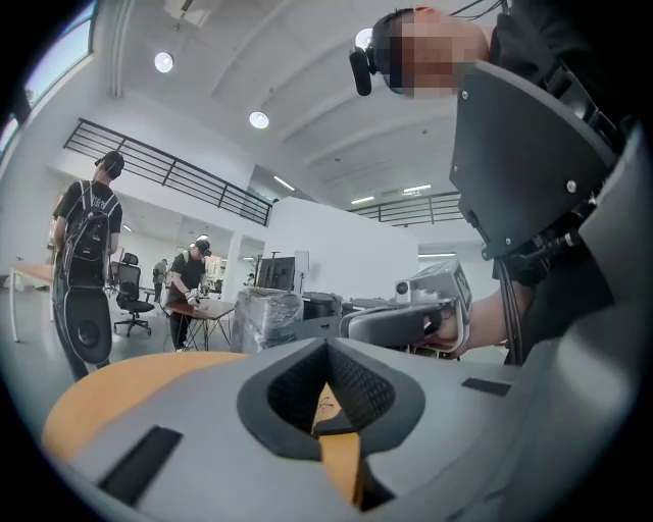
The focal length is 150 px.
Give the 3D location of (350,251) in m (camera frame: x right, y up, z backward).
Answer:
(0.596, 0.137, -3.622)

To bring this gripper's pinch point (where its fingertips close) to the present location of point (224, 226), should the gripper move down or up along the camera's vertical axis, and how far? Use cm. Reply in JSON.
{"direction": "up", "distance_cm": 109.9}

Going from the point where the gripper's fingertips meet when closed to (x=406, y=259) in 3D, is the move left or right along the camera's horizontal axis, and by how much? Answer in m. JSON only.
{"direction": "right", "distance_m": 1.613}

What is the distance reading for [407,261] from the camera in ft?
9.316

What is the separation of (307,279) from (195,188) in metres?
4.784

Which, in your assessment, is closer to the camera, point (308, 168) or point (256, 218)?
point (256, 218)

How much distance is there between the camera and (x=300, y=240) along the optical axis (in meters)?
4.697

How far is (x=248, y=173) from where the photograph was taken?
5.548 meters

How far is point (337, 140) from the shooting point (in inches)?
221.79

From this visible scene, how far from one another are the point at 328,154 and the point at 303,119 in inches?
78.43

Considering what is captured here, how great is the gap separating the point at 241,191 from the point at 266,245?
2347 millimetres

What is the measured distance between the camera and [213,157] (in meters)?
4.279

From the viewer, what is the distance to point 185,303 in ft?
6.118

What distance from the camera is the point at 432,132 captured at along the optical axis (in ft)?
13.886

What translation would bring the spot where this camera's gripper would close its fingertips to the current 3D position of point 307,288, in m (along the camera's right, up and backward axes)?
(-0.495, -0.795, -4.004)

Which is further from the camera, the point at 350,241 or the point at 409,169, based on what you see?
the point at 409,169

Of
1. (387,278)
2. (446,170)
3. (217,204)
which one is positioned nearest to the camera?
(387,278)

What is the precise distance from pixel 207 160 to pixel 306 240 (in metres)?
4.666

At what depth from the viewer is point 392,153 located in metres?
5.773

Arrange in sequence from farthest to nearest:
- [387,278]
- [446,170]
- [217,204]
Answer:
1. [446,170]
2. [217,204]
3. [387,278]

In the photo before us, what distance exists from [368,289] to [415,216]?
142.85 inches

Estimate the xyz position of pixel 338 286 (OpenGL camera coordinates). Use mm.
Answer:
(302, -714, -3591)

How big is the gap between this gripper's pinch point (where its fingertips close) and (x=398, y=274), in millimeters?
3141

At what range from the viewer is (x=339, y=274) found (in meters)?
3.647

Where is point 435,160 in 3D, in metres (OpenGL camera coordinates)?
(5.007, 4.419, -5.445)

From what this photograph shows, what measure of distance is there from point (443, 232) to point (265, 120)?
6817mm

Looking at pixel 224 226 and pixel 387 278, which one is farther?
pixel 224 226
